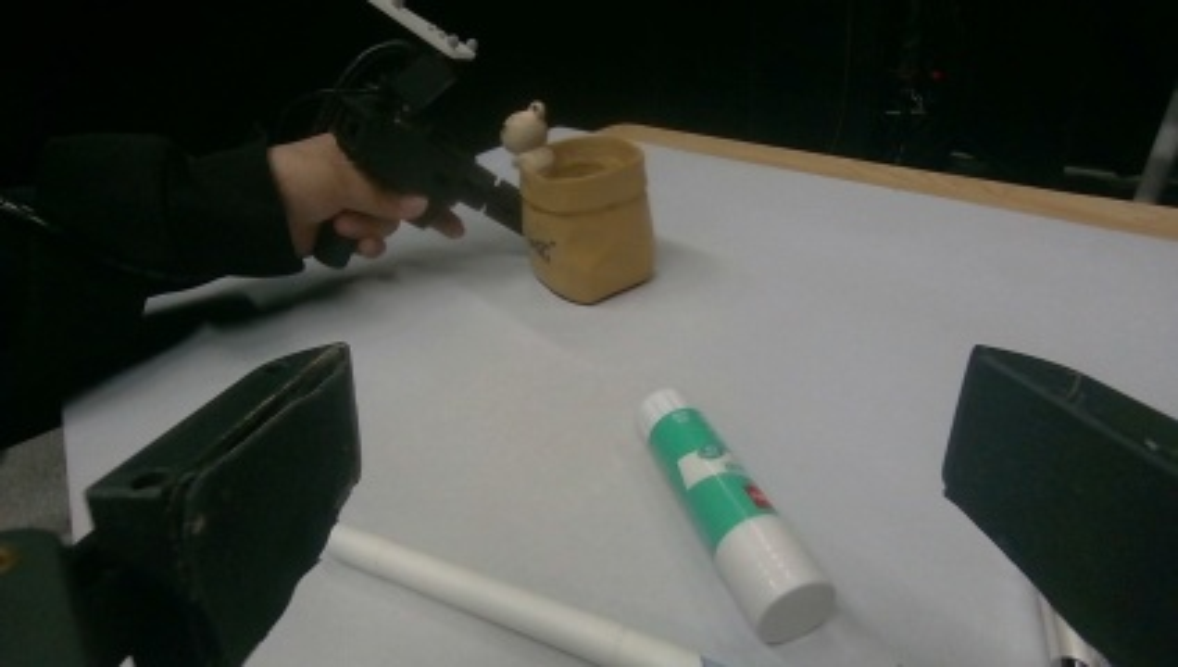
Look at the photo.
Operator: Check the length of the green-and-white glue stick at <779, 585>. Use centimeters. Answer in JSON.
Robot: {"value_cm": 9.7}
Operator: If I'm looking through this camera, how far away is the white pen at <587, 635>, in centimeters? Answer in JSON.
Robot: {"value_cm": 17.4}
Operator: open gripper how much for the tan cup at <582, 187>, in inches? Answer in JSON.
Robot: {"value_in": 2.9}
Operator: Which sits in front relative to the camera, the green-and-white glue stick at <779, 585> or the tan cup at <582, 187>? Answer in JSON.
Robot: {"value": "green-and-white glue stick"}
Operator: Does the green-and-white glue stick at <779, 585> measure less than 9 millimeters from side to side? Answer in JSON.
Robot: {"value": false}
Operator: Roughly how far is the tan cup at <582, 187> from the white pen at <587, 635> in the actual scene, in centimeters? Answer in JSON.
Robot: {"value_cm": 22.5}
